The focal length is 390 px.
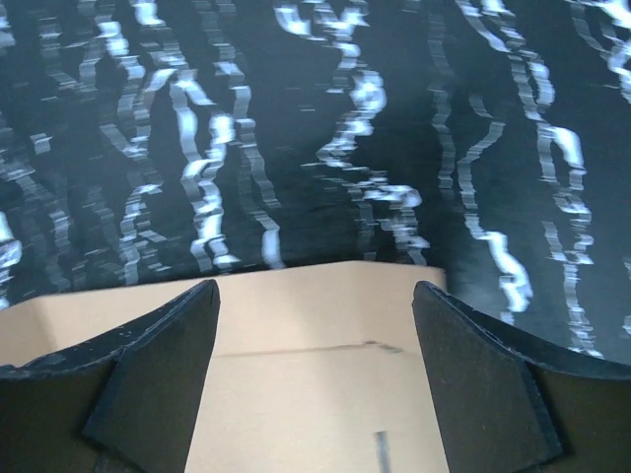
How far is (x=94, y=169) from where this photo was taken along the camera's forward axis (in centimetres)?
30.1

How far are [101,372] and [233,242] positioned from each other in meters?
0.212

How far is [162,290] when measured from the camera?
29.1 cm

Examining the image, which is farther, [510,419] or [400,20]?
[400,20]

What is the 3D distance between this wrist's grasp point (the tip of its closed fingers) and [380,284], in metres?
0.117

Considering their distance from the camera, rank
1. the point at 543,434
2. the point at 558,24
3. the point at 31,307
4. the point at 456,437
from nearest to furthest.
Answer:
the point at 543,434 → the point at 456,437 → the point at 558,24 → the point at 31,307

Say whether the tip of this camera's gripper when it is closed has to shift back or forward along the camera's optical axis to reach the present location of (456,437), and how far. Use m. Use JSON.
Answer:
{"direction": "back", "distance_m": 0.045}

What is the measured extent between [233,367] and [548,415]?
249 millimetres

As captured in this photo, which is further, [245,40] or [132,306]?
[132,306]

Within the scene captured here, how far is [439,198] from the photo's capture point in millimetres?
249

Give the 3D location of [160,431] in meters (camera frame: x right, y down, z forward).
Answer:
(-0.039, 0.047, 0.094)

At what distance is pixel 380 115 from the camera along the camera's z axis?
0.836ft

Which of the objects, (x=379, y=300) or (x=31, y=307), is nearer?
(x=379, y=300)

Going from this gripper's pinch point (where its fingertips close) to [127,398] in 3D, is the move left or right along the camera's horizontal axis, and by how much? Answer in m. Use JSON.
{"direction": "left", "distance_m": 0.038}

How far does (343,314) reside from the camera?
26.3 centimetres

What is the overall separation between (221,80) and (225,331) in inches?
7.17

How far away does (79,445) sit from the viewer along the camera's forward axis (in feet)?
0.212

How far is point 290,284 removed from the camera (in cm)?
27.0

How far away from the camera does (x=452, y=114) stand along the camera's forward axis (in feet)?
0.806

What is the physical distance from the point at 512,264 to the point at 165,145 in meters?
0.256

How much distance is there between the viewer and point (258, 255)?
0.902 ft

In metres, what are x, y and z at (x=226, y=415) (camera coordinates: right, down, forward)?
(-0.069, 0.129, 0.283)

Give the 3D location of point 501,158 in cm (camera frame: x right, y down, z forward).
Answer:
(11.4, -5.2, 24.0)

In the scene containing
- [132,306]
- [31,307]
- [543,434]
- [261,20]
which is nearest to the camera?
[543,434]

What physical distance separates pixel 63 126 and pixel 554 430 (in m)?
0.366

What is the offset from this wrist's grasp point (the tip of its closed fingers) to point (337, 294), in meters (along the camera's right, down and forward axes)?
(0.014, 0.017, 0.114)

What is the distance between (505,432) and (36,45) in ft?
1.325
